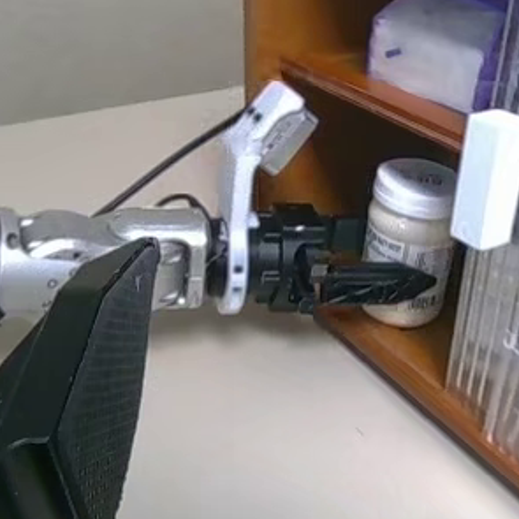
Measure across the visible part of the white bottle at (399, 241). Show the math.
True span: about 4.8 cm
Opposite edges: (367, 240), (453, 244)
Span in pixels = sqrt((453 - 367)^2 + (244 - 240)^2) = 86 px
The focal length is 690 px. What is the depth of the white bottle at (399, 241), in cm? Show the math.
Depth = focal length * true span / span in pixels = 690 * 4.8 / 86 = 38.5 cm
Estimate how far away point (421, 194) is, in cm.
36.9
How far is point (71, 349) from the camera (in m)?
0.077
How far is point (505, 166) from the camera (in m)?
0.272
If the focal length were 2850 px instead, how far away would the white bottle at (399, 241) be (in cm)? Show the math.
Depth = focal length * true span / span in pixels = 2850 * 4.8 / 86 = 159.1 cm
